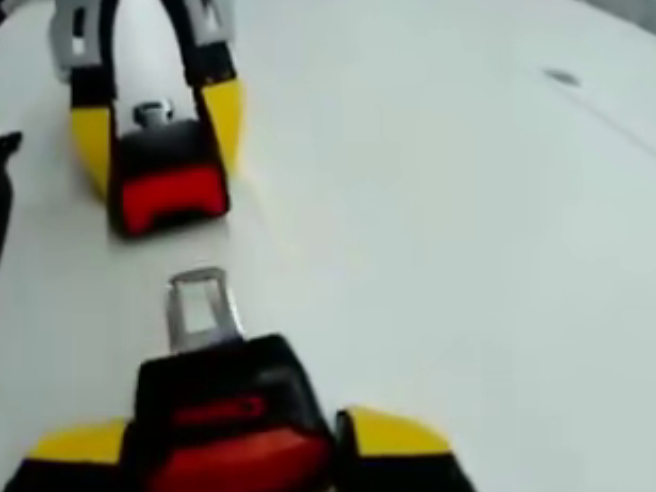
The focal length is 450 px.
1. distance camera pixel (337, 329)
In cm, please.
About 15.9cm.
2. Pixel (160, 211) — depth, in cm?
17.6cm, roughly.
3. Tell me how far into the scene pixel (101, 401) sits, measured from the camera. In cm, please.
Estimated at 12.9cm.
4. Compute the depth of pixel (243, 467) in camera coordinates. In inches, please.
I'd estimate 3.8in.
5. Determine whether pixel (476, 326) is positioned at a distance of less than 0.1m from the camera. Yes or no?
No.
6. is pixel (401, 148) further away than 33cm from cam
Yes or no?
No.
